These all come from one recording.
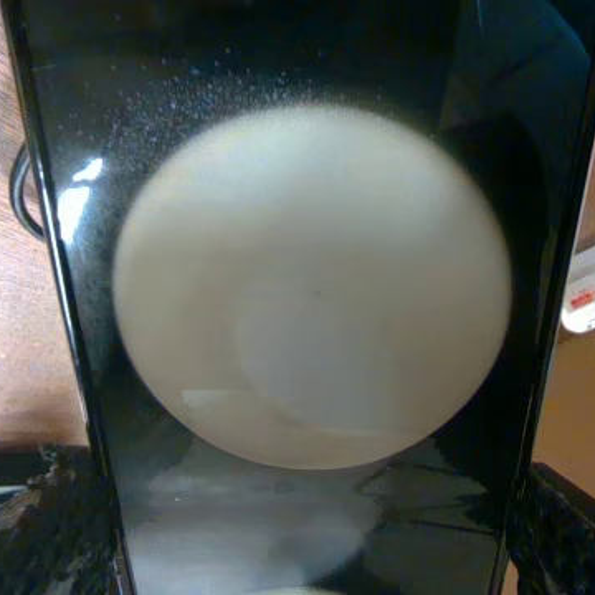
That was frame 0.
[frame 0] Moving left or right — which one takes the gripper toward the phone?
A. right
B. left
B
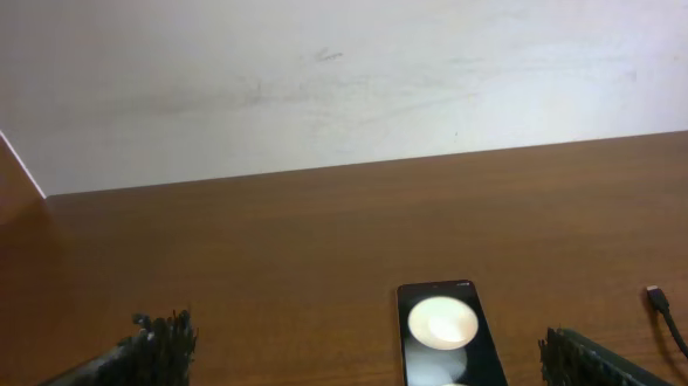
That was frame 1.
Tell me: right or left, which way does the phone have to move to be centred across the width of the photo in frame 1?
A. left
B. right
A
